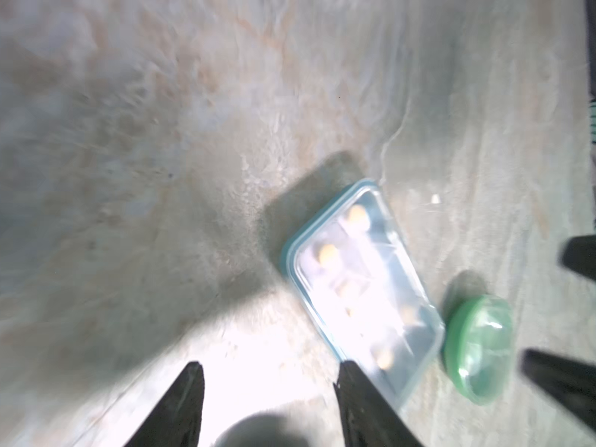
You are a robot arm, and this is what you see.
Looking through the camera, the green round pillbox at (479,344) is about 8.1 in away.
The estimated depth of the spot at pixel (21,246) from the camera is 3.1 in.
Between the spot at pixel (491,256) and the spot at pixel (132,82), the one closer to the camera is the spot at pixel (132,82).
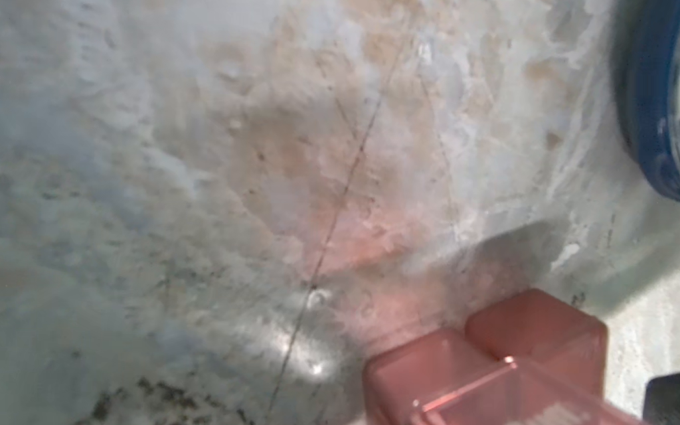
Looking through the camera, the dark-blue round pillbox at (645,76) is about 4.0 in away.
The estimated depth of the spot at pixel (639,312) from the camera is 5.6 in.
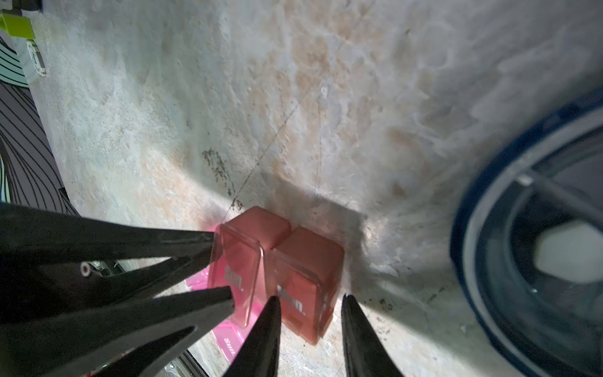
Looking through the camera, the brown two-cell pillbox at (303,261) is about 3.3 in away.
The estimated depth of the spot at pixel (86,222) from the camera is 3.2 in.
